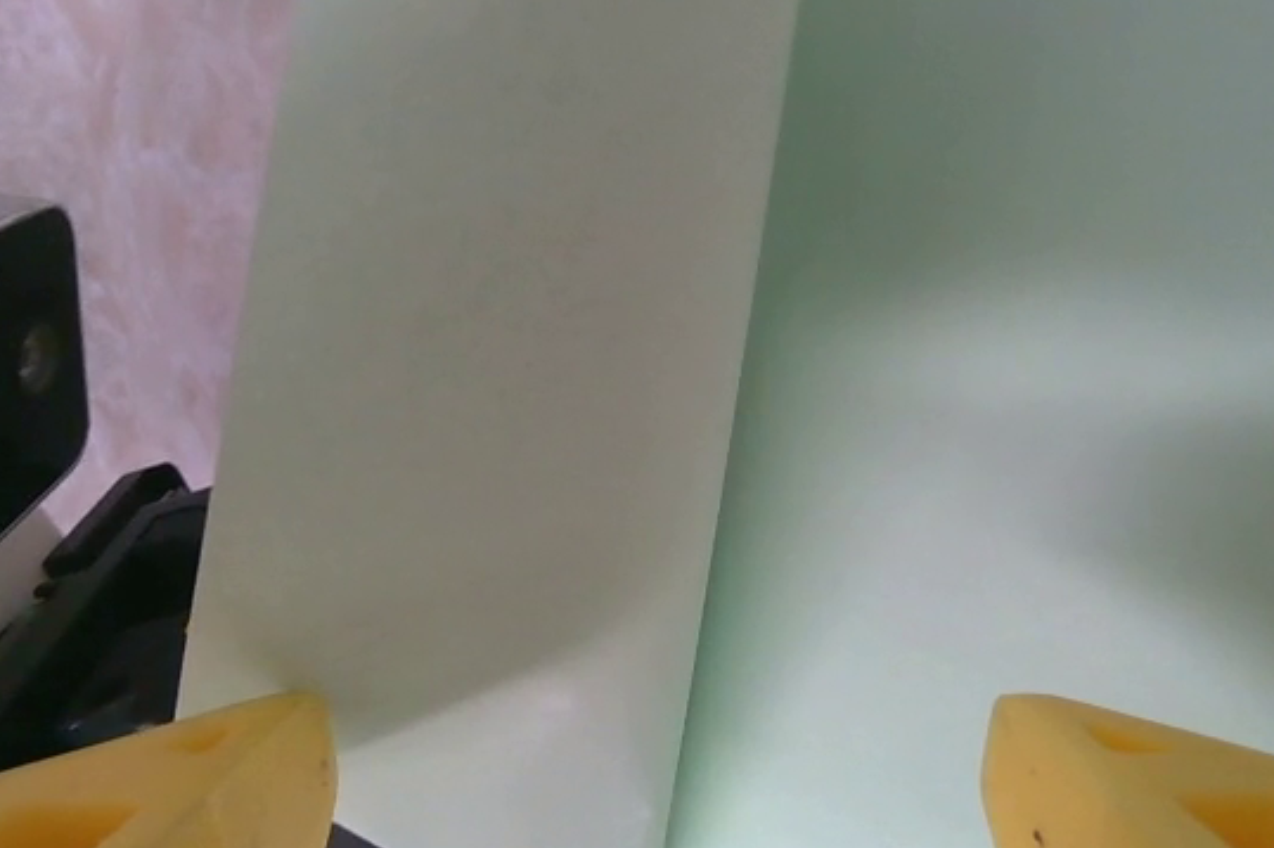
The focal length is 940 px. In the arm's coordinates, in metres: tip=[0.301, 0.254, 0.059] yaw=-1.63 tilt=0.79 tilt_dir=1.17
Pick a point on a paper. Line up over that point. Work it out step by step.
Paper: pixel (526, 140)
Going straight down, the gripper lands at: (902, 589)
Offset right in the picture: about -0.019 m
Offset up in the picture: about 0.059 m
Picture right, in the arm's axes = (cos(yaw), sin(yaw)) = (cos(-1.63), sin(-1.63)) = (-0.059, -0.998)
Picture up, in the arm's axes = (-sin(yaw), cos(yaw)) = (0.998, -0.059)
Move = offset right * picture right + offset up * picture up = -0.019 * (-0.059, -0.998) + 0.059 * (0.998, -0.059) = (0.060, 0.015) m
Goal = tip + move = (0.301, 0.254) + (0.060, 0.015) = (0.361, 0.269) m
Distance to move = sqrt(0.060^2 + 0.015^2) = 0.062 m
Lined up before the move (within 0.02 m)? 0.062 >= 0.02, so no
